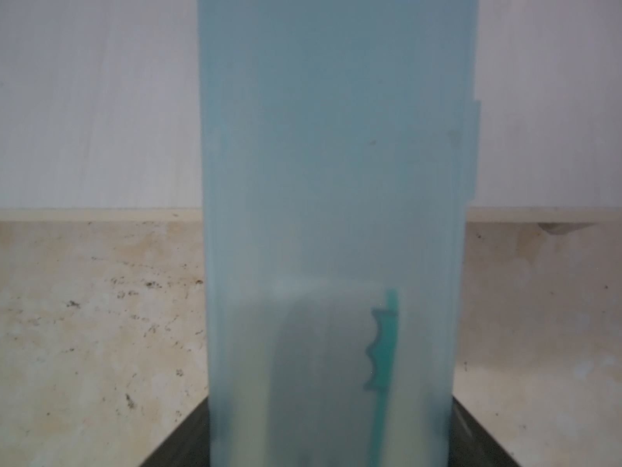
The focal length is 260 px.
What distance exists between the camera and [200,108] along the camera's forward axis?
103 mm

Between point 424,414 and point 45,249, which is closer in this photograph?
point 424,414

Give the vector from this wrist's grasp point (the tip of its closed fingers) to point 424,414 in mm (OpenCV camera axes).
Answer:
(22, -11, -29)

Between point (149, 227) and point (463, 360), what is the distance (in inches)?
7.97

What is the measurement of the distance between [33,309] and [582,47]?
307 millimetres

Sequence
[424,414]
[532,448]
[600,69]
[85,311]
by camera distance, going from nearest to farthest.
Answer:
[424,414]
[600,69]
[532,448]
[85,311]

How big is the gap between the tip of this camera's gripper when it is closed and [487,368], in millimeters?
97

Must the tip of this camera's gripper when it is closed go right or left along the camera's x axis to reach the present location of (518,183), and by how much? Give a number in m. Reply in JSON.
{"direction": "right", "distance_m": 0.063}

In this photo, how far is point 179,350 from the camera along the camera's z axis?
0.16 metres

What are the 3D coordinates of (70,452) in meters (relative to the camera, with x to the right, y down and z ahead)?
(-0.141, 0.121, 0.159)

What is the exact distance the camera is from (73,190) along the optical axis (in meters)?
0.11

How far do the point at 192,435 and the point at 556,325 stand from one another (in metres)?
0.17

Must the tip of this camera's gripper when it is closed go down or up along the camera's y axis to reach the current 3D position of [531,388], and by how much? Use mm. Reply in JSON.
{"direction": "down", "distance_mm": 21}

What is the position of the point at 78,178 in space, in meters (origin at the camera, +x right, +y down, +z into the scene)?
(-0.092, -0.020, 0.111)

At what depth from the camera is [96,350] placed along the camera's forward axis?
168 mm

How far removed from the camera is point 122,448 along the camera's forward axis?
155 millimetres

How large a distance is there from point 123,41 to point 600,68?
0.18m

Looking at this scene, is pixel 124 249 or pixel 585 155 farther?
pixel 124 249

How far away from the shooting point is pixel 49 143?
11.6 centimetres

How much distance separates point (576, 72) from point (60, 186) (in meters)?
0.20

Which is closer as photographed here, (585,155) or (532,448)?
(585,155)

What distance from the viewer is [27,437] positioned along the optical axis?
165mm

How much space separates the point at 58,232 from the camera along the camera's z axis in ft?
0.61

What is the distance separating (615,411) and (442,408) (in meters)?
0.13

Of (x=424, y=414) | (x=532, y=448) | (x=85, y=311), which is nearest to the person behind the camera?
(x=424, y=414)

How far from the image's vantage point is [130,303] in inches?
6.66

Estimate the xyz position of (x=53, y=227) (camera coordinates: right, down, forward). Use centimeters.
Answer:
(-17.1, -0.4, 18.7)
